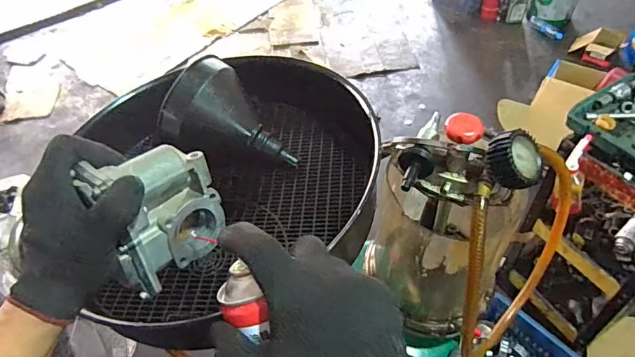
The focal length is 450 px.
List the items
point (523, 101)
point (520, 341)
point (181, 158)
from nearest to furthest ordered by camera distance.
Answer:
1. point (181, 158)
2. point (520, 341)
3. point (523, 101)

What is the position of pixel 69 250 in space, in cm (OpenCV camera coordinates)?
(-19.4, 5.7, 35.3)

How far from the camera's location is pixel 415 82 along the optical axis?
2.788m

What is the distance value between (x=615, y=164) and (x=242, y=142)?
3.583ft

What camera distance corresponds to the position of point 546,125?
7.097ft

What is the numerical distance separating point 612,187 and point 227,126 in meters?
1.017

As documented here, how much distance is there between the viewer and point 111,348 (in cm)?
156.6

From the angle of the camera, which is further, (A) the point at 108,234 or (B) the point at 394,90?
(B) the point at 394,90

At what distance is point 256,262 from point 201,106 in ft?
1.108

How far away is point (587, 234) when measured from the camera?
1.433 metres

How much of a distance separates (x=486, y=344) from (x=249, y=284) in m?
0.731

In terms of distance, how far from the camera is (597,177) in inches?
46.01

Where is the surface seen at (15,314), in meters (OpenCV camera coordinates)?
(-0.234, 0.106, 0.351)

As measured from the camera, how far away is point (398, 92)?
2.726 m

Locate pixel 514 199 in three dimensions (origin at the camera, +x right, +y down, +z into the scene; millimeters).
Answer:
(267, 29, 614)

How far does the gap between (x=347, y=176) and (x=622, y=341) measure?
1.496 metres

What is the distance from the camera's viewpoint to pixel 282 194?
611 millimetres

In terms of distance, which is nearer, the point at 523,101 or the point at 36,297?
the point at 36,297

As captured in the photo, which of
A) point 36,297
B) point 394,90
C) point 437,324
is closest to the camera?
point 36,297

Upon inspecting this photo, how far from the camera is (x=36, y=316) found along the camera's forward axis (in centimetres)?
35.2

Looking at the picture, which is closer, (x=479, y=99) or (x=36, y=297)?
(x=36, y=297)

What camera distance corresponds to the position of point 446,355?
0.858 metres

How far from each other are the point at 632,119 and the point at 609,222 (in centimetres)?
40.0
